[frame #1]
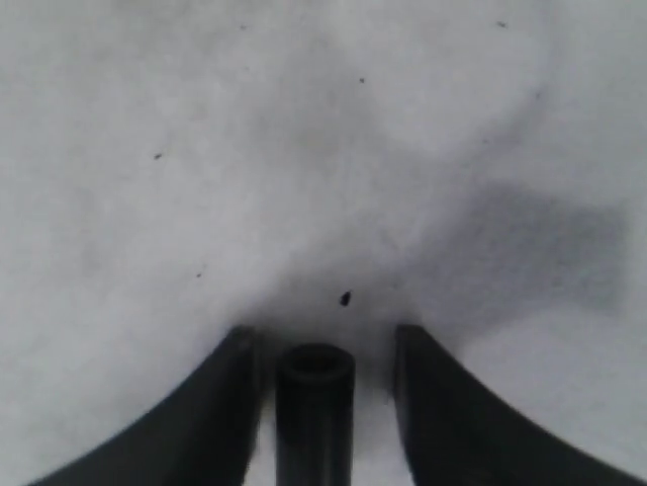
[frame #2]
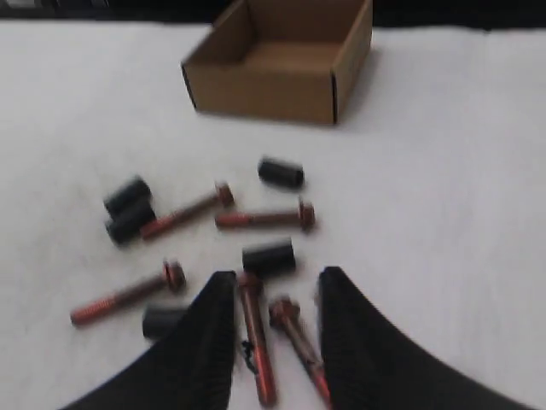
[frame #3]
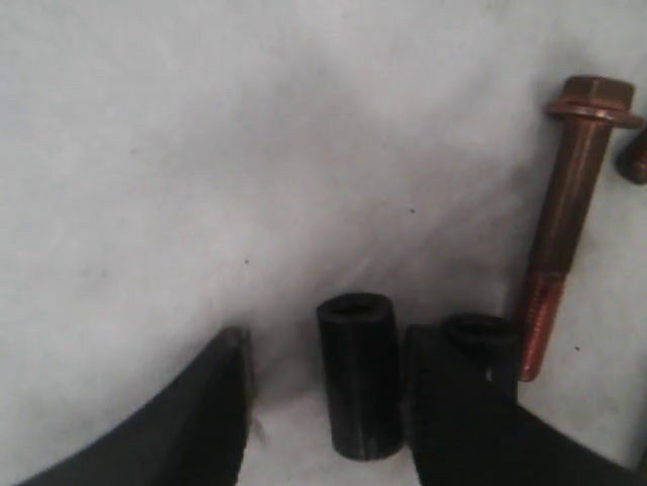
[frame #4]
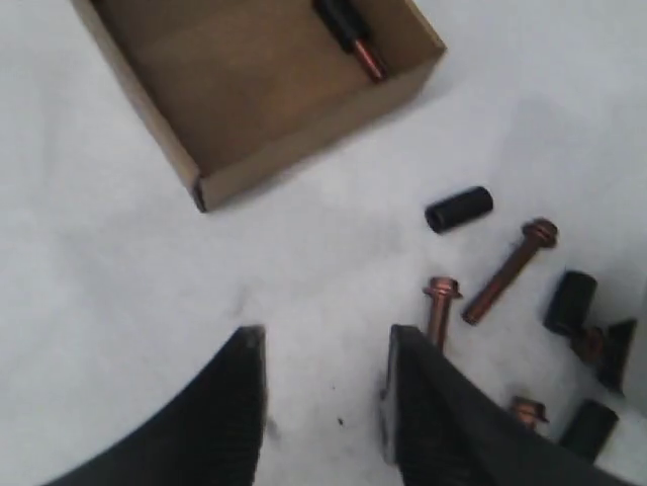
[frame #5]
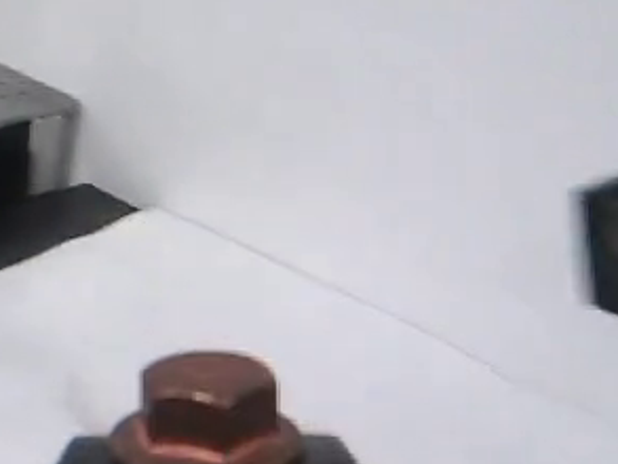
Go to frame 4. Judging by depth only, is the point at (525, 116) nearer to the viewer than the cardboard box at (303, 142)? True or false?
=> False.
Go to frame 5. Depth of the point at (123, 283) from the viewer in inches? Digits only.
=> 29.2
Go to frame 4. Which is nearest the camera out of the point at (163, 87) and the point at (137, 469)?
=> point at (137, 469)
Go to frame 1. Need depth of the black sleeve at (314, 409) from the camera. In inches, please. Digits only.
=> 4.1
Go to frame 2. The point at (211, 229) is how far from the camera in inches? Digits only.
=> 10.4
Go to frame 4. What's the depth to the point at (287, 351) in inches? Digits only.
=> 9.6
